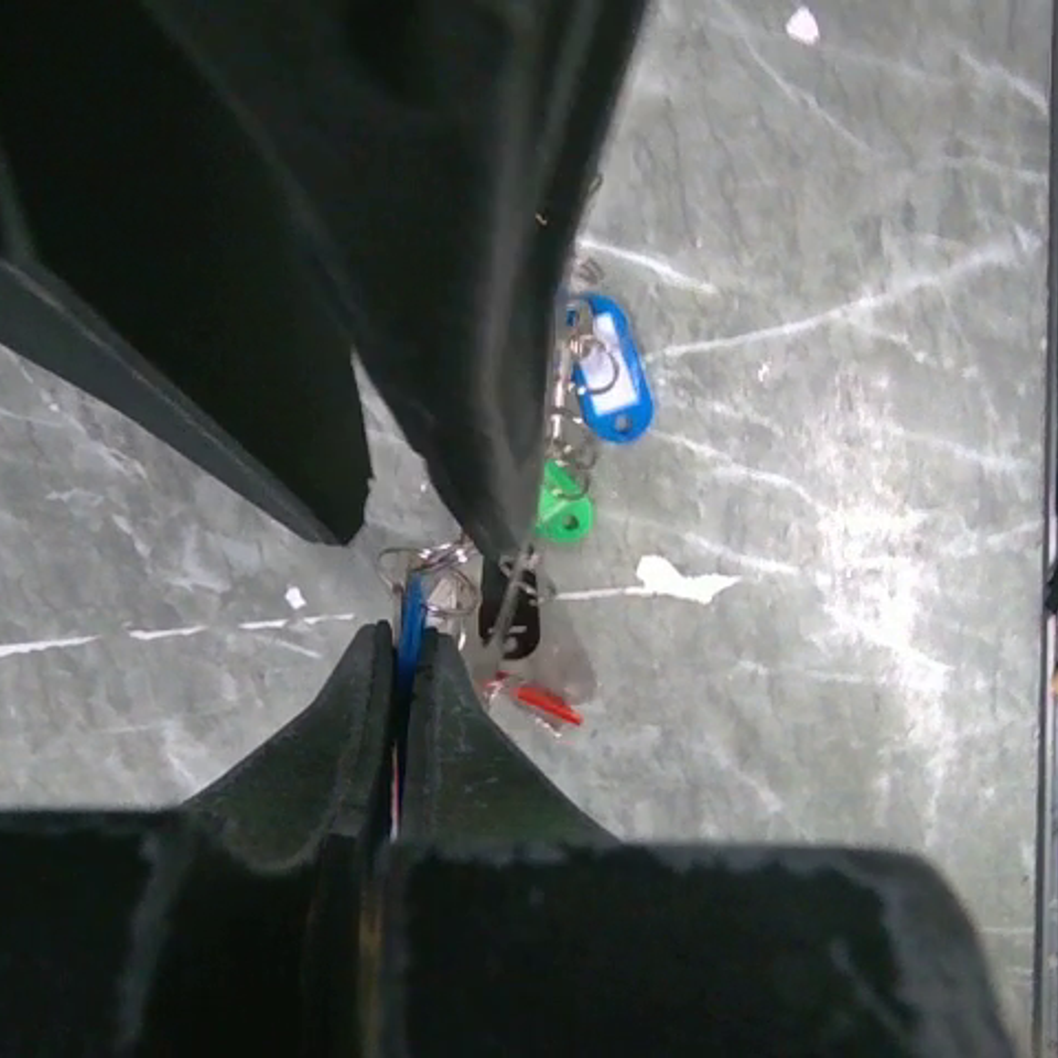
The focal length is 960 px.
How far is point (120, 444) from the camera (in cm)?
32.9
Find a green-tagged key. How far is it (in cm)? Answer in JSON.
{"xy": [563, 512], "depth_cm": 32.0}
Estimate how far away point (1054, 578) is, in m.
0.318
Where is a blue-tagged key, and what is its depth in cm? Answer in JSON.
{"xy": [609, 373], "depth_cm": 30.7}
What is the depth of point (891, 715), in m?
0.332
